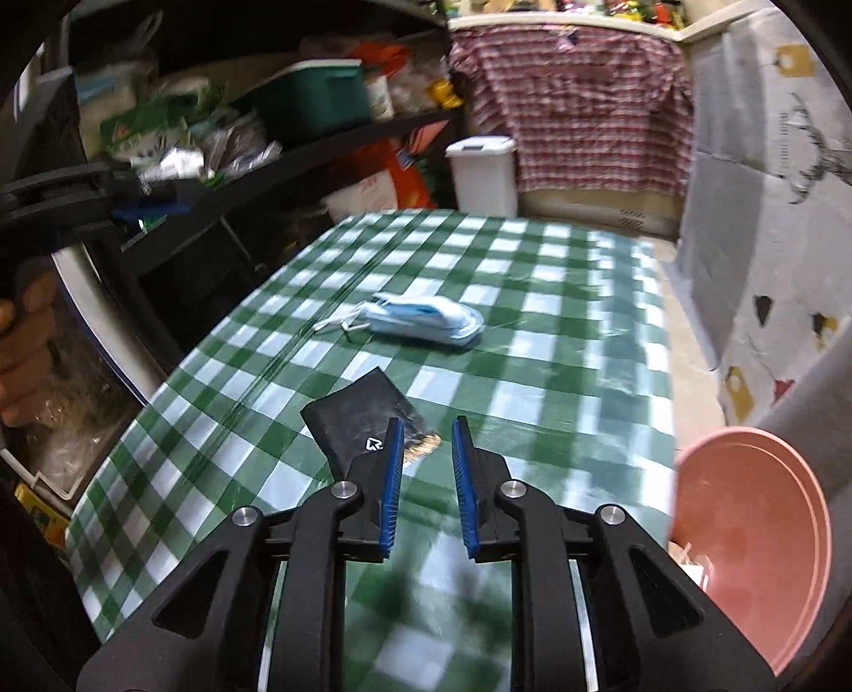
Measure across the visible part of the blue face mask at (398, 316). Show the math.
Real size ≈ 3.5 cm
Edges: (396, 337), (401, 296)
Size in the image = √((401 − 396)² + (337 − 296)²) = 41 px
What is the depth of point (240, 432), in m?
0.226
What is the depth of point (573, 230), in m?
0.393
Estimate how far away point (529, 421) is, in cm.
20.1
